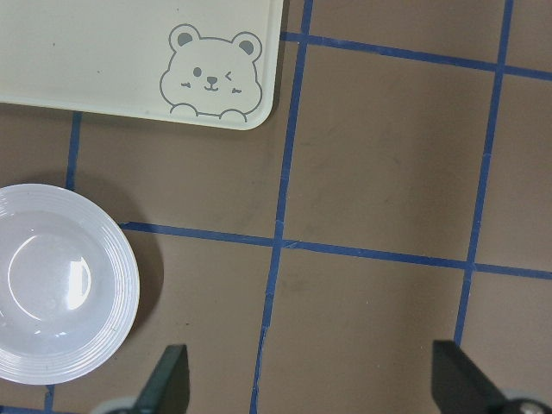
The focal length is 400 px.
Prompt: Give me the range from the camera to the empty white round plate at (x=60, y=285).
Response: 464 mm

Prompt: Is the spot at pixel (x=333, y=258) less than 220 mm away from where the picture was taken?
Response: no

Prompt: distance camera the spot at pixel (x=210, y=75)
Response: 459 mm

